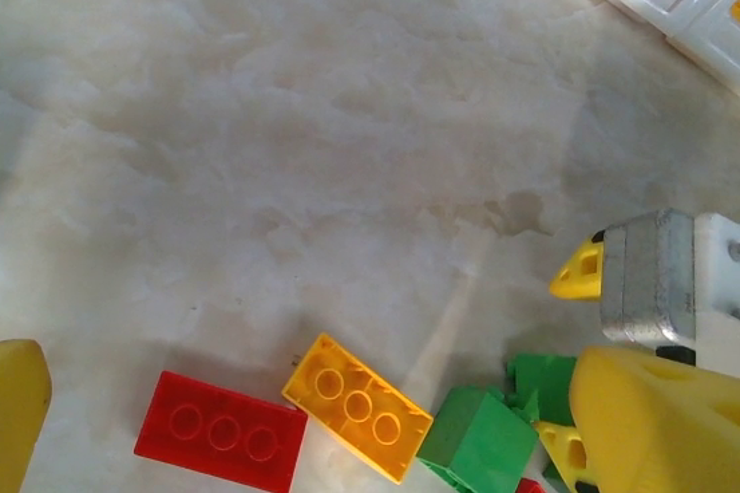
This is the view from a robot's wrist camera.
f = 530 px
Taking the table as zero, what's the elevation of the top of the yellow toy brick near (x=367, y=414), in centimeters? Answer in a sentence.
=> It reaches 2.2 cm.
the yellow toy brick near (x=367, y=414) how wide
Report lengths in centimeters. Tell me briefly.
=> Roughly 3.0 cm.
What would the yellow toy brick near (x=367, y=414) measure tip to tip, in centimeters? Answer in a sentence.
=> It's about 6.3 cm long.
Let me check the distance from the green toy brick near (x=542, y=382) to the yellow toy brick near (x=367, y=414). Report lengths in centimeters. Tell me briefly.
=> Around 8.8 cm.
